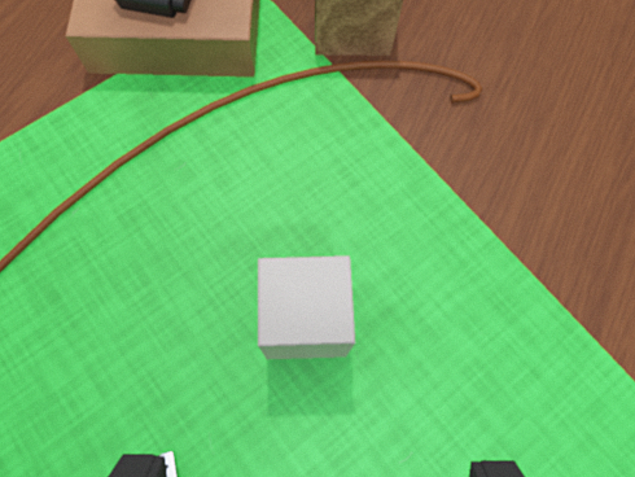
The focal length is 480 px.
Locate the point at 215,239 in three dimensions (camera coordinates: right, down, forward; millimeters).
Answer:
(-54, 0, 251)

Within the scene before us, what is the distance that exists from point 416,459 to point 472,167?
0.16 m

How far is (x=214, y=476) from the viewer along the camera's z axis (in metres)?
0.21

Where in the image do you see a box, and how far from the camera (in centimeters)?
(166,40), 26.1 centimeters

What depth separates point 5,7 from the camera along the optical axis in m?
0.30

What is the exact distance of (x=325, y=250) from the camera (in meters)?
0.25

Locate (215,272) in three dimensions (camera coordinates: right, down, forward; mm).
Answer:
(-52, 18, 245)

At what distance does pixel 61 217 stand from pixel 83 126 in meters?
0.06

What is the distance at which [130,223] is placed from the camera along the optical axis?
0.831ft

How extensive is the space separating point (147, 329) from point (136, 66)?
15.3cm

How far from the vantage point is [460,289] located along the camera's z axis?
0.24 meters

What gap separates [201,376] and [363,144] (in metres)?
0.15

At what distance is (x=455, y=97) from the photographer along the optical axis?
28.2cm

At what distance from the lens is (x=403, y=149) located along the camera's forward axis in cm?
27.4

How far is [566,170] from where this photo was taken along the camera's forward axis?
0.892 ft

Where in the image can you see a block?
(305, 307)
